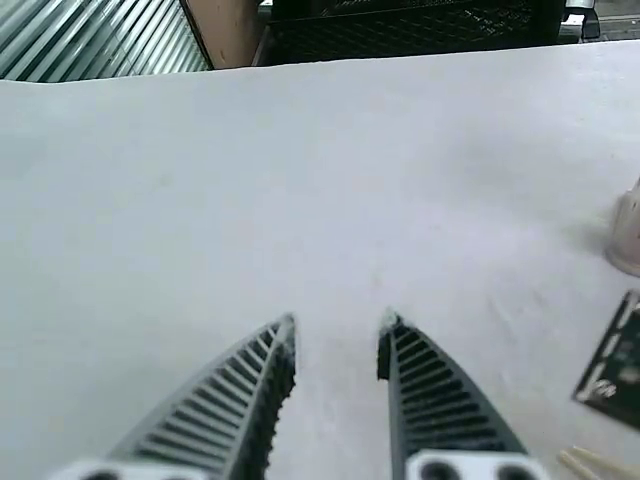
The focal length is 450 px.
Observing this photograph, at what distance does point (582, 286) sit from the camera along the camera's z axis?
24.3cm

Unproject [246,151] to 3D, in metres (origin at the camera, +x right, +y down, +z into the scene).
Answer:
(-0.047, -0.061, 0.334)

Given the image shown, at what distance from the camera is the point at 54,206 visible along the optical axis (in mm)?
328

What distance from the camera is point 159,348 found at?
259mm

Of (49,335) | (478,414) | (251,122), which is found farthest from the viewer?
(251,122)

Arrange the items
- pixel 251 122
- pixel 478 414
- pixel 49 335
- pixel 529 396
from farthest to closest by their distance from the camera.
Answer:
pixel 251 122 → pixel 49 335 → pixel 529 396 → pixel 478 414

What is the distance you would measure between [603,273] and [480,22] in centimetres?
46.9

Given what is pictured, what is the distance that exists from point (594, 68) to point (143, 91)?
14.04 inches

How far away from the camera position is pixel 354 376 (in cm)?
23.4

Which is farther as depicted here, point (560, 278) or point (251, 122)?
point (251, 122)

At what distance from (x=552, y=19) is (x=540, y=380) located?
523 millimetres

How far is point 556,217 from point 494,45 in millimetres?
442

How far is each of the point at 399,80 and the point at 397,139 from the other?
66mm

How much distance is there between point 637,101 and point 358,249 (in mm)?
223

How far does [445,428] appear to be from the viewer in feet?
0.278

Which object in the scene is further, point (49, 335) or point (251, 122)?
point (251, 122)

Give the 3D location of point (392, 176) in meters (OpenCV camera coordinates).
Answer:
(0.055, -0.039, 0.300)

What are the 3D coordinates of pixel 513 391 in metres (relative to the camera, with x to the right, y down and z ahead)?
(0.098, 0.075, 0.220)

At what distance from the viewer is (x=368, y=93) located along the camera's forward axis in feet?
1.159

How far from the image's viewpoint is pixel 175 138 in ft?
1.157

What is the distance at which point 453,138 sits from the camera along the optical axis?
313 millimetres

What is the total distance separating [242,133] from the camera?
345 millimetres

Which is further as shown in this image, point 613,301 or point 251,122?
point 251,122
